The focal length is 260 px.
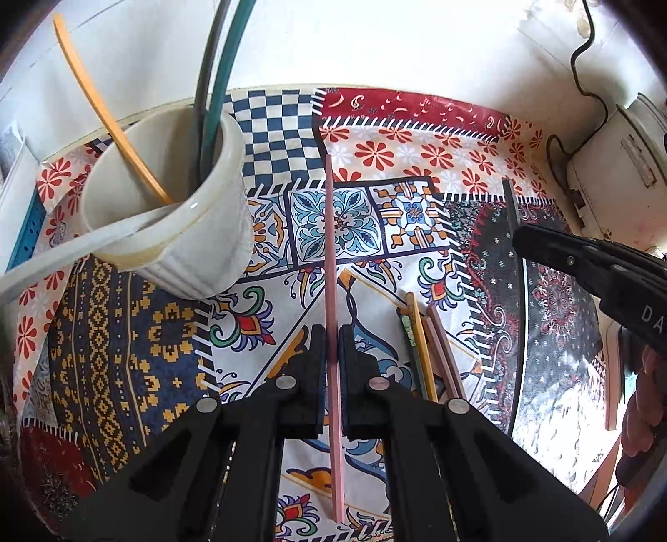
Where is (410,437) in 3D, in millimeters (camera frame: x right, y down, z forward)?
(20, 44, 54)

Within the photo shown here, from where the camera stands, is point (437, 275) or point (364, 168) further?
point (364, 168)

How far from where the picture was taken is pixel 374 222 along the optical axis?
7.73 inches

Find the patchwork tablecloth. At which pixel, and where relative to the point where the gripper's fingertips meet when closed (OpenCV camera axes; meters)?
(124, 355), offset (-0.153, 0.029, 0.003)

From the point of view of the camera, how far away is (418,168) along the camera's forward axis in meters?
0.231

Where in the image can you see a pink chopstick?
[331, 249]

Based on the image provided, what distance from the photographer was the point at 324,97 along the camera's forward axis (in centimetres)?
20.1

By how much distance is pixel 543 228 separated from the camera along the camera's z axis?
104mm

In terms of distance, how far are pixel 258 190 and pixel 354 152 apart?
3.86 inches

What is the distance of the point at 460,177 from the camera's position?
23.8cm

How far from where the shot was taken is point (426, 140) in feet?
0.832

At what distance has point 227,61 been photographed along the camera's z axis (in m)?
0.075

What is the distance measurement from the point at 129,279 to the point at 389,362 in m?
0.206

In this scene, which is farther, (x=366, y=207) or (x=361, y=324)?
(x=366, y=207)

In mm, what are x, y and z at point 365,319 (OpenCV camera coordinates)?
(22, 35, 172)

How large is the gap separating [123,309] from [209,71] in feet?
0.565

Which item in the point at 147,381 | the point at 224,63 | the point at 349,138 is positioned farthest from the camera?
the point at 349,138

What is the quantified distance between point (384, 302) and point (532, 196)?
270 millimetres

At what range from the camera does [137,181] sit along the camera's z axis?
10.8cm
